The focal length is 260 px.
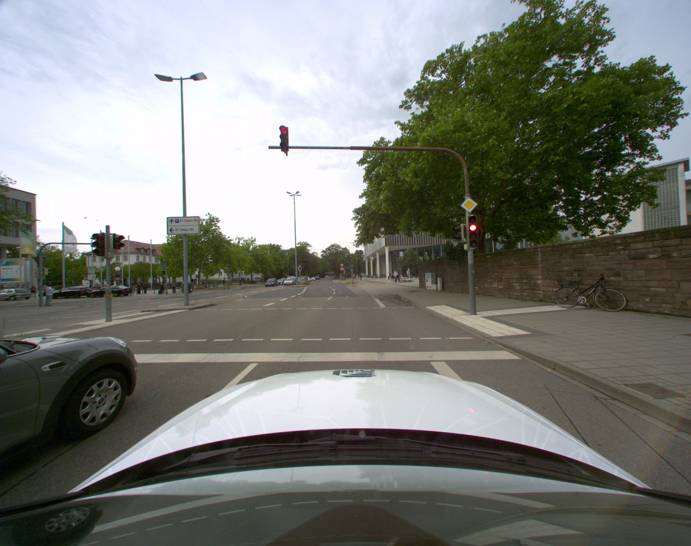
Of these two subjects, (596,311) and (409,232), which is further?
(409,232)

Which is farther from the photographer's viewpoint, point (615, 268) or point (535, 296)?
point (535, 296)

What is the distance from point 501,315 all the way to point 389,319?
3594 millimetres

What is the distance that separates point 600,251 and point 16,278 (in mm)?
61362

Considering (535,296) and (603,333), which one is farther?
(535,296)

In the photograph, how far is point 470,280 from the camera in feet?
51.2

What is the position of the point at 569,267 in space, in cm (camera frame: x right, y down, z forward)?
(788, -15, 931)

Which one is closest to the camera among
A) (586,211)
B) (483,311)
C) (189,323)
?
(189,323)

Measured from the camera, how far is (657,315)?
21.9 ft

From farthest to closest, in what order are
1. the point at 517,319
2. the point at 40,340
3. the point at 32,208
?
the point at 32,208
the point at 517,319
the point at 40,340

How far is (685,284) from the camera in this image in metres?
6.38

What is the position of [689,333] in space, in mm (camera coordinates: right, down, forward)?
(6637, 1194, 5066)

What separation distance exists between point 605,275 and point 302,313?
10306 millimetres

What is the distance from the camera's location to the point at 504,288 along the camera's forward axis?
41.4 feet

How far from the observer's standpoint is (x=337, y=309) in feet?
37.9

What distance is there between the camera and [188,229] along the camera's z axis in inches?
539

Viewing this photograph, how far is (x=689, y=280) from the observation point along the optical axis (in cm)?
632

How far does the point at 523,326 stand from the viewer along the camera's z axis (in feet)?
22.0

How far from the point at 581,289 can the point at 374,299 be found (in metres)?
9.72

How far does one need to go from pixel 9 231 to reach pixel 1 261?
38.8 m

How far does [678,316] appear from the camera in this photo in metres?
6.43

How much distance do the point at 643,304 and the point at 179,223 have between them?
18.7 meters

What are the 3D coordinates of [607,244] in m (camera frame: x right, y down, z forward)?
(8.01, -0.82, 8.06)
